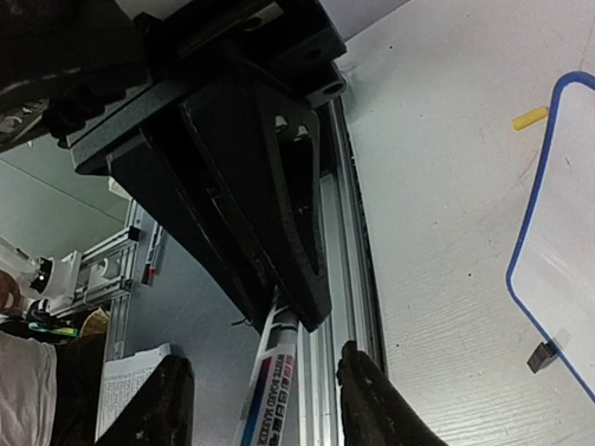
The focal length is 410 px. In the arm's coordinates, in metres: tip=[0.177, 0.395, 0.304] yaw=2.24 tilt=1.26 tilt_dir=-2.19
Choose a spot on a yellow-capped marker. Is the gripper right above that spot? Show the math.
Yellow-capped marker: at (522, 122)
Where the gripper would land: (271, 371)
Gap right in the image ~ 0.107 m
Gap up in the image ~ 0.252 m
Image right, in the arm's axes = (cos(yaw), sin(yaw)) = (cos(2.24), sin(2.24)) = (-0.620, 0.784)
Image up, in the arm's axes = (-sin(yaw), cos(yaw)) = (-0.784, -0.620)
Move = gap right * image right + gap up * image up = 0.107 * (-0.620, 0.784) + 0.252 * (-0.784, -0.620) = (-0.264, -0.072) m
Target = tip + move = (0.177, 0.395) + (-0.264, -0.072) = (-0.087, 0.323) m
Distance to move = sqrt((-0.264)**2 + (-0.072)**2) = 0.274 m
Lined up (within 0.02 m)? 0.274 >= 0.02, so no
